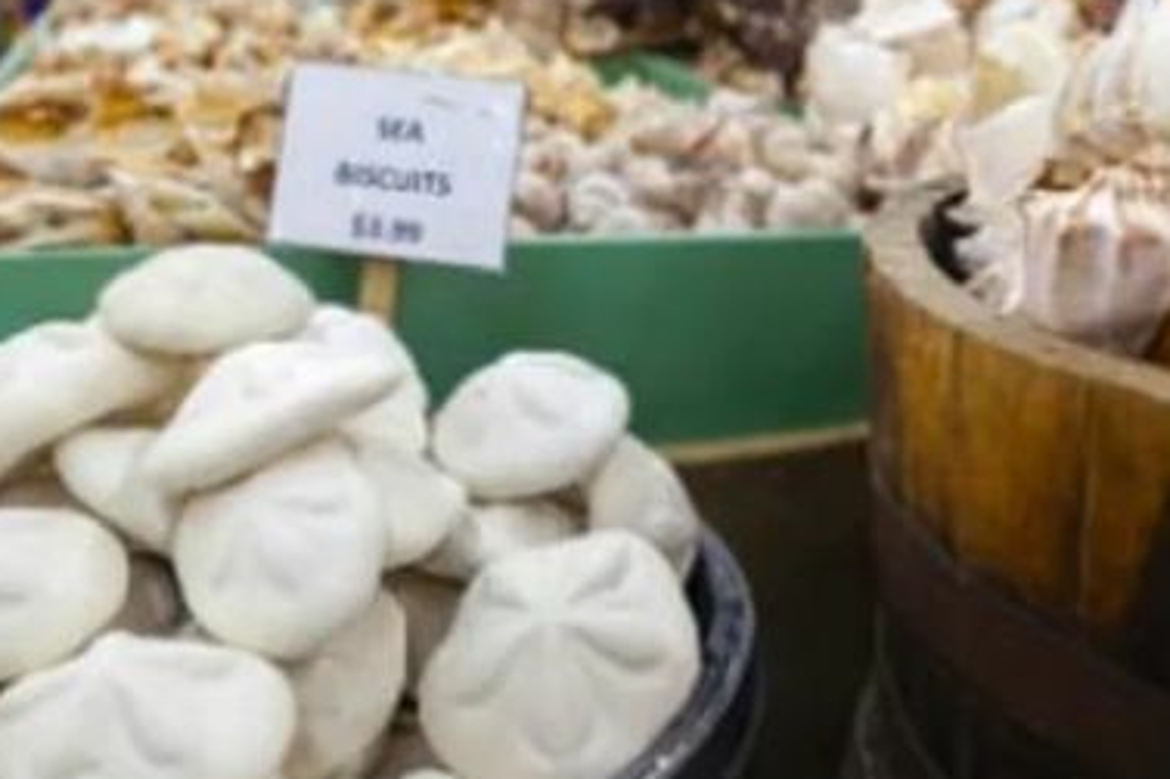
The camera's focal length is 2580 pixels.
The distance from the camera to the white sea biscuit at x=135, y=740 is 1.0 m.
